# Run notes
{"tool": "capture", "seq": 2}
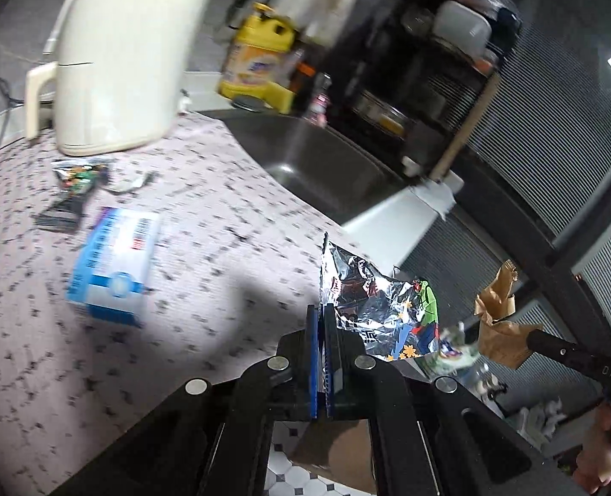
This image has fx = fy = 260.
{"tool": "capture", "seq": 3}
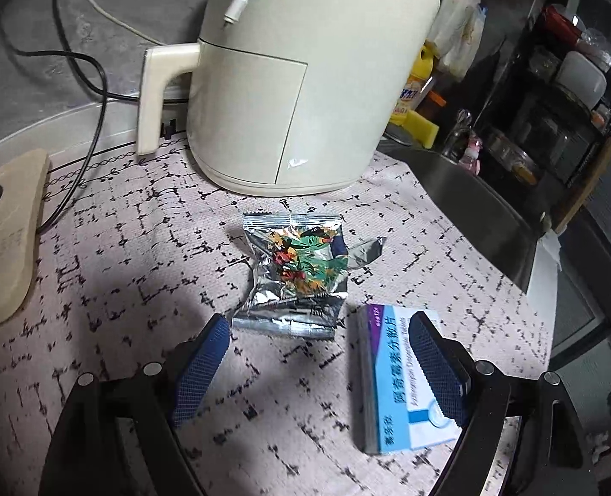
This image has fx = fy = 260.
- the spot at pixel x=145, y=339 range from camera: 13.7 cm
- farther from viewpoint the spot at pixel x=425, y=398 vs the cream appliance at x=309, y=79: the cream appliance at x=309, y=79
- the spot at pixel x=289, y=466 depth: 11.0 cm
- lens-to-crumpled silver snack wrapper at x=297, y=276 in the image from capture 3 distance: 17.0 cm
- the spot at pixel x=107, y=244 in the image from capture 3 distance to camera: 16.9 cm
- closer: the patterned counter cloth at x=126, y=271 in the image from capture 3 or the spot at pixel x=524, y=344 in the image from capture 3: the patterned counter cloth at x=126, y=271 in the image from capture 3
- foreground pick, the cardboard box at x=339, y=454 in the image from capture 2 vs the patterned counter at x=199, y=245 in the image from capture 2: the patterned counter
